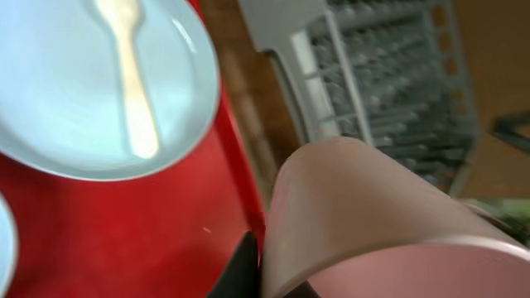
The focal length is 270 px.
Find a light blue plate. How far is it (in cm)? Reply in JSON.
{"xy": [63, 129], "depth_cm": 19.3}
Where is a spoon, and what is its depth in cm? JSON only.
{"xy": [127, 17], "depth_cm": 22.4}
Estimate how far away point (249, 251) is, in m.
0.08
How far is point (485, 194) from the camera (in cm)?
71.4
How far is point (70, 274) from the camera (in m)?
0.19
